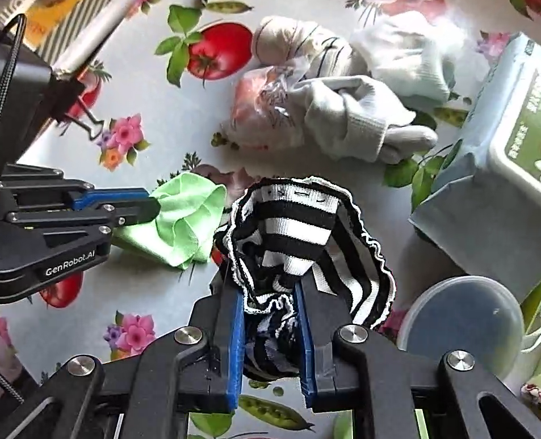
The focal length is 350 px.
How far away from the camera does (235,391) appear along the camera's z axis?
73 mm

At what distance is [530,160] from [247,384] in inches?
8.89

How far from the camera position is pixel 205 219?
9.56 inches

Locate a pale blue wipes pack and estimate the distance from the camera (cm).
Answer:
[521,143], 15.3 cm

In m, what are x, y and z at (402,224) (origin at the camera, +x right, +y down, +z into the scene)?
(0.089, 0.005, 0.225)

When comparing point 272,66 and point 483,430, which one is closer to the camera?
point 483,430

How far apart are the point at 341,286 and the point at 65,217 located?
0.459 feet

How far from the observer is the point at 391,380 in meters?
0.067

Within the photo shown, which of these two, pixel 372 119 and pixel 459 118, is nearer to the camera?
pixel 372 119

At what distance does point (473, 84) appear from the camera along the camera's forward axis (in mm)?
231

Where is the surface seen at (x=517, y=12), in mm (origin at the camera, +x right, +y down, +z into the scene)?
(248, -194, 234)

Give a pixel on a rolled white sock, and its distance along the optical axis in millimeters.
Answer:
(294, 36), 226 millimeters

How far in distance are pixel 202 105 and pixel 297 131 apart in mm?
96

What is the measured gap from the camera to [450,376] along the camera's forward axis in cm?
6.6

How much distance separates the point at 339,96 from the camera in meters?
0.204

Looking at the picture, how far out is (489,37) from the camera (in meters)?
0.235

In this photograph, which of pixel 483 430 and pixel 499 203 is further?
pixel 499 203

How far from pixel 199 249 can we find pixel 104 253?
0.275 feet

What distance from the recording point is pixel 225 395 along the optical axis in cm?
7.1

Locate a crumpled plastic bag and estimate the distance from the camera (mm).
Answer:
(260, 104), 233 mm
